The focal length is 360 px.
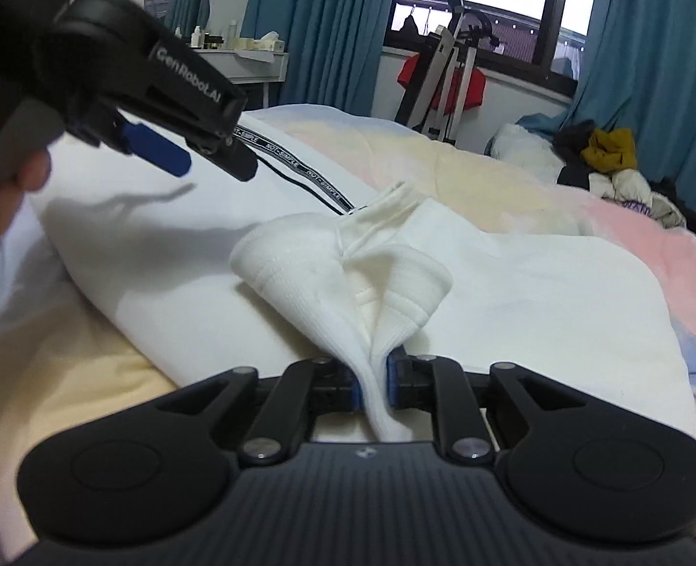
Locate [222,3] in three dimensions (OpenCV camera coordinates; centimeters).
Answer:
(-71.1, -148.2, 141.8)

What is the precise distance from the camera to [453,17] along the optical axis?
3.638 feet

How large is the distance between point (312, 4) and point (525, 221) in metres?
1.813

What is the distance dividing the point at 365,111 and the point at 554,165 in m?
1.038

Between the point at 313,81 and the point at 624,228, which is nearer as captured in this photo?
the point at 624,228

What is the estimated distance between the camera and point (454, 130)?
133.1 centimetres

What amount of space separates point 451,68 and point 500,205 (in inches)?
43.36

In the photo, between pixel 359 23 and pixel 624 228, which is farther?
pixel 359 23

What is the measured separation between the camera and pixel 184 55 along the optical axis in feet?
0.339

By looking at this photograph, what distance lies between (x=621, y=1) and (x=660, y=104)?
50.8 centimetres

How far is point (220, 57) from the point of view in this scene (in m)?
1.257

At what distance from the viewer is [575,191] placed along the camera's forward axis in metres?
0.560

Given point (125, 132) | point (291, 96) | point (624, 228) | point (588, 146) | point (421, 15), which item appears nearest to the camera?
point (125, 132)

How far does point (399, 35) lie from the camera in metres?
1.529

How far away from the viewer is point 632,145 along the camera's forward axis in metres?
1.010

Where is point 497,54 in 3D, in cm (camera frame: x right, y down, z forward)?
(71.8, -110.7, 138.6)

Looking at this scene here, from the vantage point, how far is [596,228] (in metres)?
0.451

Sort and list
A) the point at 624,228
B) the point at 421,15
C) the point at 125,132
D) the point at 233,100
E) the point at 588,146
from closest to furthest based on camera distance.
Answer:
the point at 233,100 → the point at 125,132 → the point at 624,228 → the point at 588,146 → the point at 421,15

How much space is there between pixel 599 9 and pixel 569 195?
4.025 feet

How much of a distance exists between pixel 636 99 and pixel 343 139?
1497mm

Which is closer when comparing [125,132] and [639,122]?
[125,132]

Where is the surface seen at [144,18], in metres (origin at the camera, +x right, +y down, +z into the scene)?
(-0.075, -0.092, 0.086)

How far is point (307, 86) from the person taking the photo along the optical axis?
5.798ft
